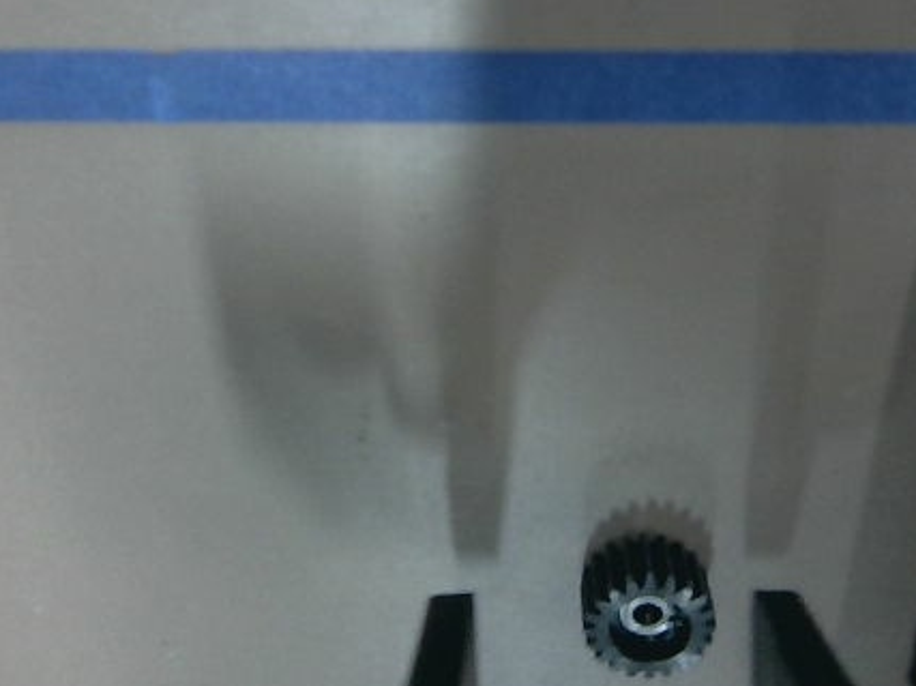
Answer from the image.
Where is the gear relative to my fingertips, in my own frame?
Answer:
Right 6 mm, up 8 mm, forward 2 mm
